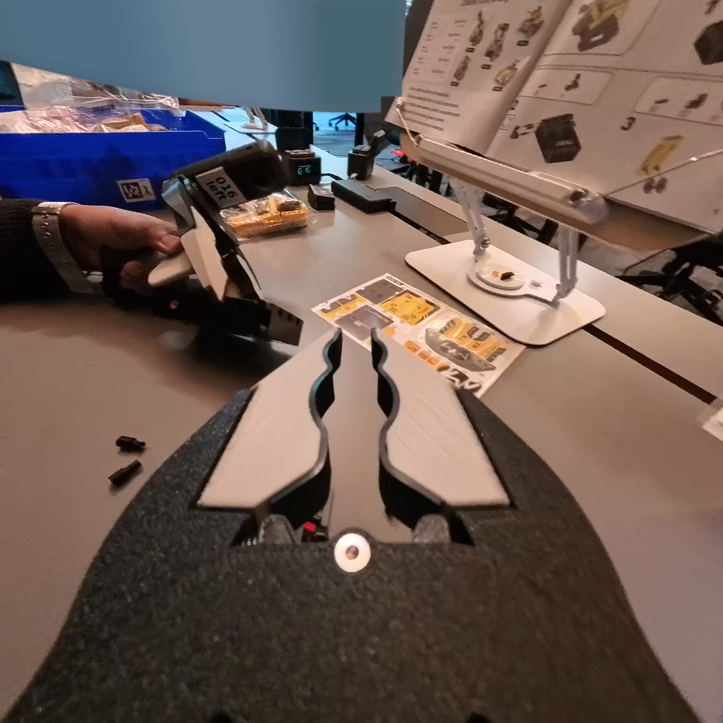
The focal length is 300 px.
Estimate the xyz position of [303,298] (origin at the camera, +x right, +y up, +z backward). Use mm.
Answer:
(-66, 71, -345)

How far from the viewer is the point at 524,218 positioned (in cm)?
254.1

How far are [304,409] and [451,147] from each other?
31.4cm

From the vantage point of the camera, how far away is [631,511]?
0.200 metres

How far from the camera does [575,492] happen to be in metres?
0.206

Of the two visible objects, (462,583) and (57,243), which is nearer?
(462,583)

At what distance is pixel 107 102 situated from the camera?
511 mm

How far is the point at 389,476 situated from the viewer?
0.072m

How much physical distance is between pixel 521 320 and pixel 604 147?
0.168m

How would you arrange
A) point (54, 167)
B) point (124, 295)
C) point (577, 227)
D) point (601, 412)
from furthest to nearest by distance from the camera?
1. point (54, 167)
2. point (124, 295)
3. point (601, 412)
4. point (577, 227)

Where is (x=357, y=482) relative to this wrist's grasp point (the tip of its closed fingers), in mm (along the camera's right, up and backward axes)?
(-3, -94, -46)

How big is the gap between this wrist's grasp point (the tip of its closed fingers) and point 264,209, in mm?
381

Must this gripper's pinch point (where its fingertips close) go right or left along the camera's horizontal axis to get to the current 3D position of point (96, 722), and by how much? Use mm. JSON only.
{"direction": "left", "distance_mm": 32}

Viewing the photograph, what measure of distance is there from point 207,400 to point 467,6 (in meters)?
0.445

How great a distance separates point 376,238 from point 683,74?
342 mm

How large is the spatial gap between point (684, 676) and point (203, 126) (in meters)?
0.819

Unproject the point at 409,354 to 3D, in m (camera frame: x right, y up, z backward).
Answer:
(0.018, 0.003, -0.113)

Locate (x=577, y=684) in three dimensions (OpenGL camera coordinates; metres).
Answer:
(0.028, -0.042, -0.039)

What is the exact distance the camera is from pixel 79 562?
15.7 cm

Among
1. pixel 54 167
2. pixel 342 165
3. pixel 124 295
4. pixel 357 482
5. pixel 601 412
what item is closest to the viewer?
pixel 357 482

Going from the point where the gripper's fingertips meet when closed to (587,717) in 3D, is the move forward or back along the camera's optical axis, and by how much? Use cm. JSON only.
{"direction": "back", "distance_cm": 11.6}

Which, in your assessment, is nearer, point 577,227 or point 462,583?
point 462,583

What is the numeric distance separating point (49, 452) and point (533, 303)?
466 millimetres

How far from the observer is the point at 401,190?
67.7 cm

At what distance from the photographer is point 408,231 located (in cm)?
51.1

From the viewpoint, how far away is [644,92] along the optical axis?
19.4cm

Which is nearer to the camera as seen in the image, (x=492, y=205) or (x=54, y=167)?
(x=54, y=167)
